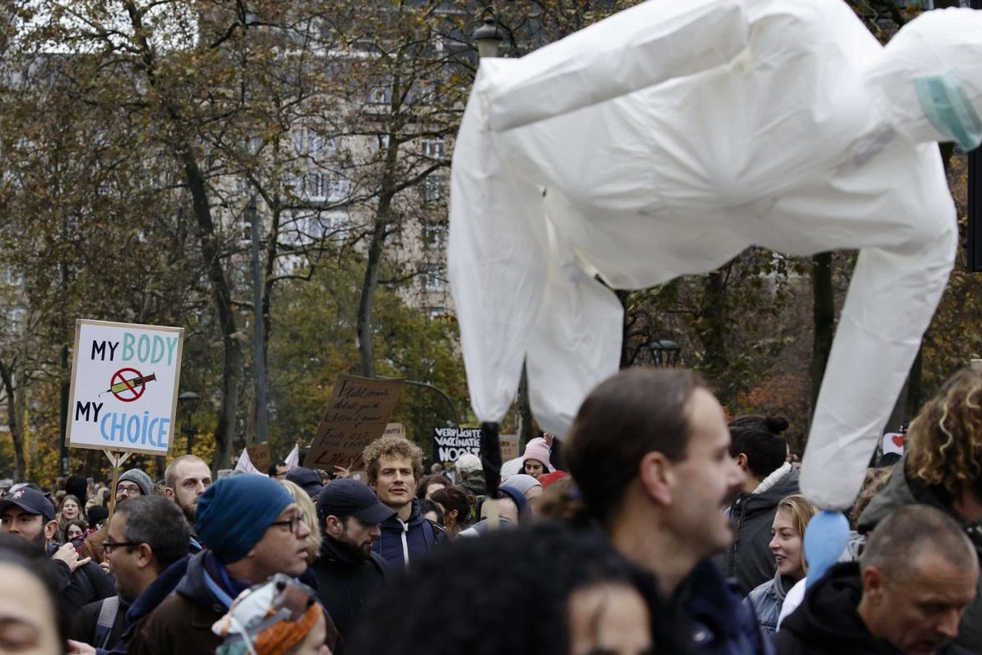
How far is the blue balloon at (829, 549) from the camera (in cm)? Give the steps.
Endpoints: (817, 511), (817, 580)
True size ≈ 15.2 cm
Apparent size = 580 − 511 = 69 px
Focal length ≈ 1690 px
Distance from the camera = focal length × true size / apparent size = 1690 × 15.2 / 69 = 372.3 cm
